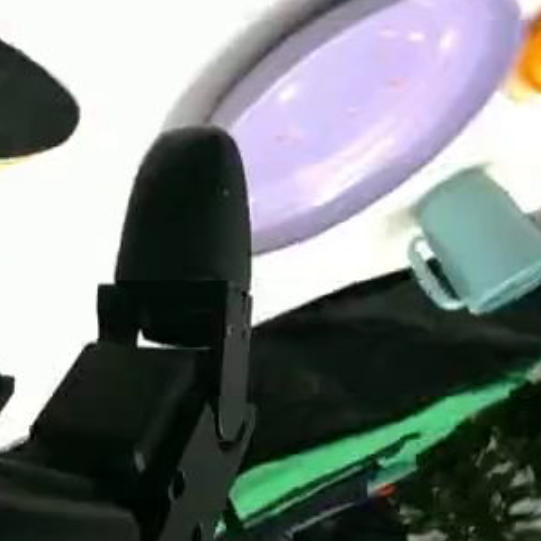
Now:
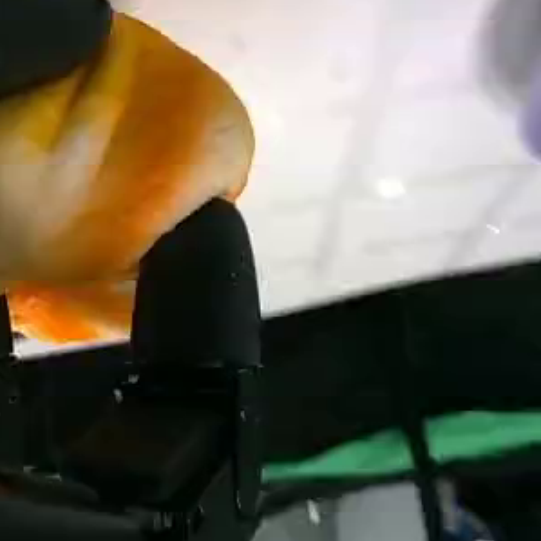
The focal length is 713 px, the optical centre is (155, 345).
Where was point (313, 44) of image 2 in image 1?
[42, 209]
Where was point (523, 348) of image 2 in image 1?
[283, 403]
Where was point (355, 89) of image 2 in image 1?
[77, 231]
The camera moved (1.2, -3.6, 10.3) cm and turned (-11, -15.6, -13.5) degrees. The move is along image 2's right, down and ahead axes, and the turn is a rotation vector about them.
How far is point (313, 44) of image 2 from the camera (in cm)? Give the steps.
Match in image 1: (42, 209)
Lens distortion: small
Corrected for the turn = (42, 209) rotated by (11, 15.6, 13.5) degrees = (289, 59)
Disparity in x = 289 - 313 = -24 px
Pixels from centre = 289 - 155 = 134 px
Depth = (focal length · move right - pixels from centre · move ahead) / disparity = (713 · 1.2 - 134 · 10.3) / (-24) = (855.6 - 1380.2) / (-24) = -524.6 / (-24) = 21.9 cm
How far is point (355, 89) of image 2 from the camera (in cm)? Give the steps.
Match in image 1: (77, 231)
Lens distortion: small
Corrected for the turn = (77, 231) rotated by (11, 15.6, 13.5) degrees = (320, 90)
Disparity in x = 320 - 355 = -35 px
Pixels from centre = 320 - 155 = 165 px
Depth = (focal length · move right - pixels from centre · move ahead) / disparity = (713 · 1.2 - 165 · 10.3) / (-35) = (855.6 - 1699.5) / (-35) = -843.9 / (-35) = 24.1 cm
